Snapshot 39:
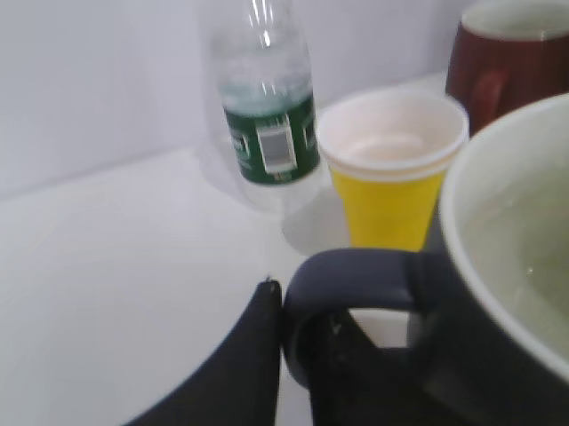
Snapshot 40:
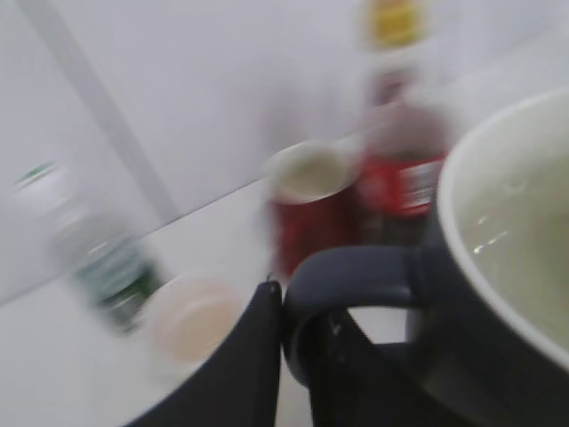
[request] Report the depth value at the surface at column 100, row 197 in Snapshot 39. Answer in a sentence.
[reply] It's about 35 cm away.
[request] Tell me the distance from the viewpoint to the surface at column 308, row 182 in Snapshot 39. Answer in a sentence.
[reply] It's roughly 29 cm from the lens.
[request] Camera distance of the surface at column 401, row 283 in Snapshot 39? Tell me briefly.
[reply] Looks like 9 cm.
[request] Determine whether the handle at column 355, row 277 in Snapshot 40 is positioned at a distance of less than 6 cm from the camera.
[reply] no
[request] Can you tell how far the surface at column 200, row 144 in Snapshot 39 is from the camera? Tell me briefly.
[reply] About 39 cm.
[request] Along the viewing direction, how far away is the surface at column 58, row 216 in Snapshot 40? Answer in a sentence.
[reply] The surface at column 58, row 216 in Snapshot 40 sits about 29 cm away.
